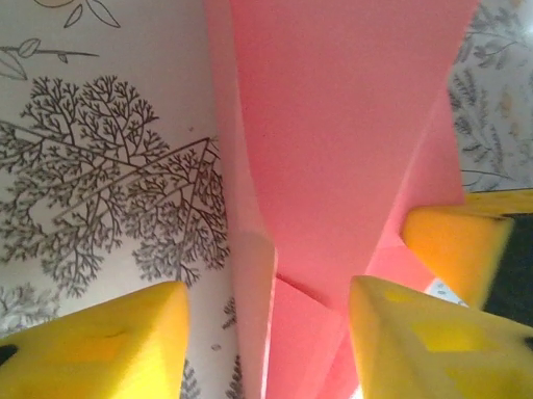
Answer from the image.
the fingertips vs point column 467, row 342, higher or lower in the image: Higher
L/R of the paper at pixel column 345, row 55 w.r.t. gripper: Right
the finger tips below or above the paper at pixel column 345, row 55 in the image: Below
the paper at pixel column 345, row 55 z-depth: 11.0 centimeters
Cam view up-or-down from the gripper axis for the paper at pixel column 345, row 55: Up
